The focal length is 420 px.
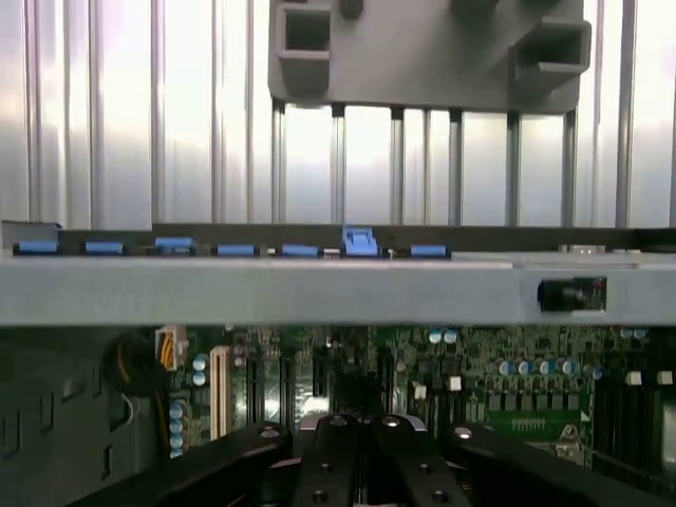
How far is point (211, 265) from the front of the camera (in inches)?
4.29

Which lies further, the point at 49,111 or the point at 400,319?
the point at 49,111

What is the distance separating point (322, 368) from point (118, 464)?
121 millimetres

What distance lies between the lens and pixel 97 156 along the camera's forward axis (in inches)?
10.57

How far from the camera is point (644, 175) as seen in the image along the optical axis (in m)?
0.287

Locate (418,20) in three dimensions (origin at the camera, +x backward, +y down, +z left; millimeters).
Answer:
(-271, -157, -54)

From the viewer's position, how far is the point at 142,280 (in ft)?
0.354

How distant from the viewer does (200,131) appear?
0.892 ft

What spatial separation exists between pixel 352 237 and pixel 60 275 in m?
0.090

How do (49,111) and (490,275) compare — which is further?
(49,111)

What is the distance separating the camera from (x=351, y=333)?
26.2 cm

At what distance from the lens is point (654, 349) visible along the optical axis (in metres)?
0.269

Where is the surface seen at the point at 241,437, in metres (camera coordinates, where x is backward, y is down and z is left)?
(-0.098, 0.043, 0.023)

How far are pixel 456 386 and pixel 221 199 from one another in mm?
189

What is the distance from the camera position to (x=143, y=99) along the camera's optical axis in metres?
0.270

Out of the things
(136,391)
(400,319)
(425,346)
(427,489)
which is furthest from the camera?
(425,346)

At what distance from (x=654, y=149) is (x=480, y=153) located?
12.5cm

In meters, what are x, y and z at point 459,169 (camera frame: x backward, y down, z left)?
(-0.281, -0.060, -0.083)

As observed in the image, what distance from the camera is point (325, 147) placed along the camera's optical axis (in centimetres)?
27.6

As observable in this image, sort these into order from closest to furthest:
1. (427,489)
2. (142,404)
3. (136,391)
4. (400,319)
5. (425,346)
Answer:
(427,489), (400,319), (136,391), (142,404), (425,346)

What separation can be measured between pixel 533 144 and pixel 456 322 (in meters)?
0.221

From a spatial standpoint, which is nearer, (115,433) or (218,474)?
(218,474)

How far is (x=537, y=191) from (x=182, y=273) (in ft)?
0.835
